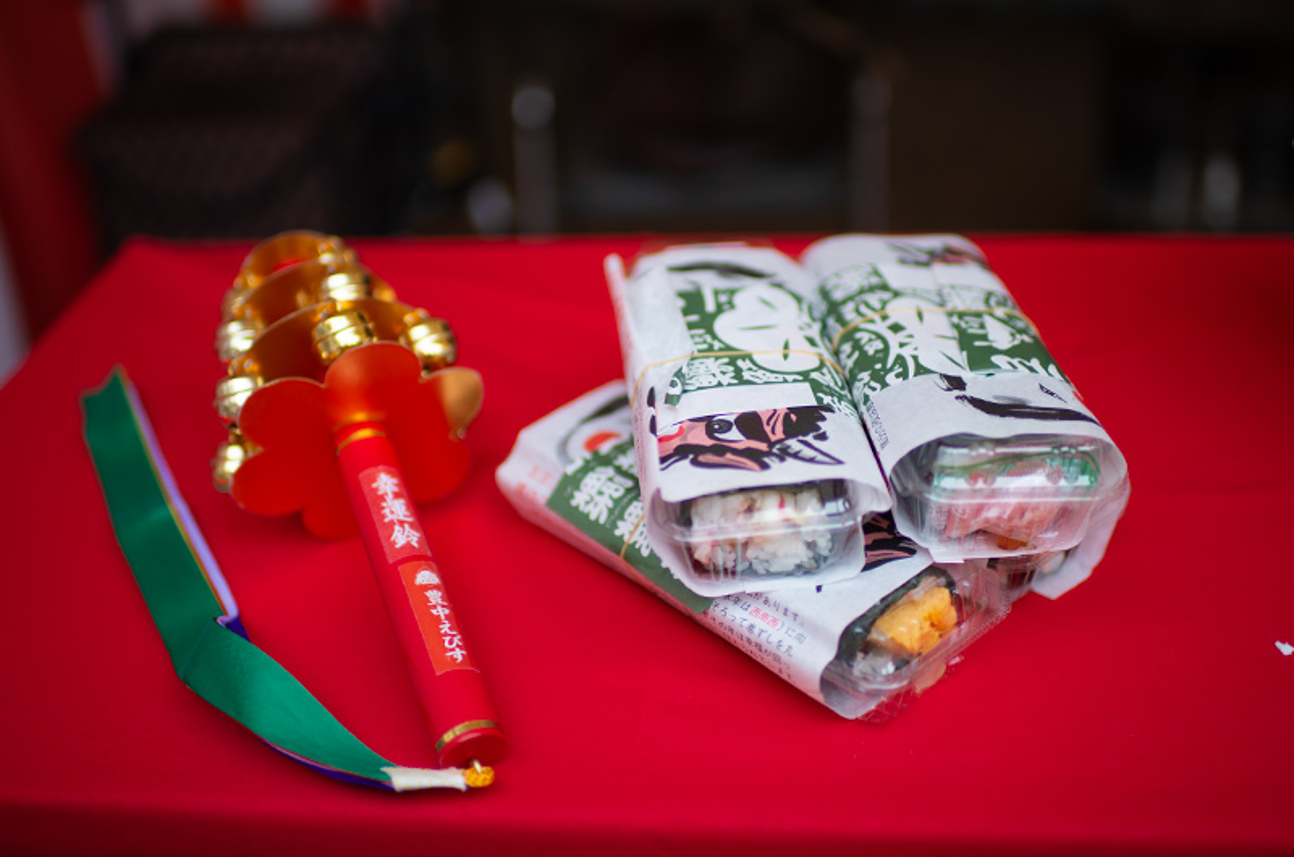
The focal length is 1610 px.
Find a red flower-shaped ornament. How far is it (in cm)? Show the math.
Position in the image: (346, 403)
Endpoints: (233, 474), (479, 390)
Size in the image = √((479 - 233)² + (474 - 390)²) = 260 px
Actual size ≈ 9.9 cm
Depth = focal length × actual size / size in the image = 1610 × 9.9 / 260 = 61.3 cm
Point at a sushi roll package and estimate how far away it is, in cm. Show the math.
Position in the image: (773, 629)
Endpoints: (511, 455), (948, 663)
Size in the image = √((948 - 511)² + (663 - 455)²) = 484 px
Actual size ≈ 16.6 cm
Depth = focal length × actual size / size in the image = 1610 × 16.6 / 484 = 55.2 cm
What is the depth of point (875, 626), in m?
0.536
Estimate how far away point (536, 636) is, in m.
0.589
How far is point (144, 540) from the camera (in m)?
0.639
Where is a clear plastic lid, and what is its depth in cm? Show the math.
Position in the image: (1000, 492)
Endpoints: (895, 498), (1107, 484)
Size in the image = √((1107 - 895)² + (498 - 484)²) = 212 px
Actual size ≈ 7.2 cm
Depth = focal length × actual size / size in the image = 1610 × 7.2 / 212 = 54.7 cm
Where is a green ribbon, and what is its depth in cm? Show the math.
Position in the image: (212, 607)
Endpoints: (83, 396), (387, 788)
Size in the image = √((387 - 83)² + (788 - 396)²) = 496 px
Actual size ≈ 18.5 cm
Depth = focal length × actual size / size in the image = 1610 × 18.5 / 496 = 60.1 cm
